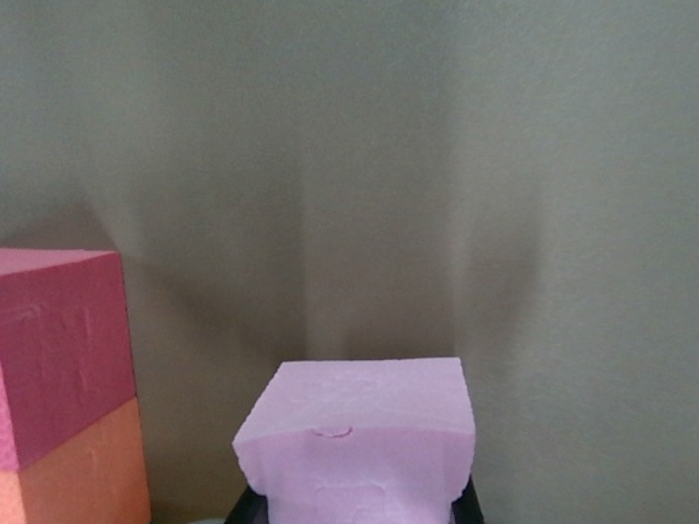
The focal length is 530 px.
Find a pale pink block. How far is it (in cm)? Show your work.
Pixel: (356, 447)
Edge pixels: (268, 497), (459, 494)
Span in pixels = √((459 − 268)² + (497 − 494)²) = 191 px
Physical span ≈ 4.9 cm
Depth = focal length × physical span / span in pixels = 530 × 4.9 / 191 = 13.6 cm
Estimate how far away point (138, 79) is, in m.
0.185
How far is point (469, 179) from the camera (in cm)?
18.0
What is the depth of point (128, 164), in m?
0.193
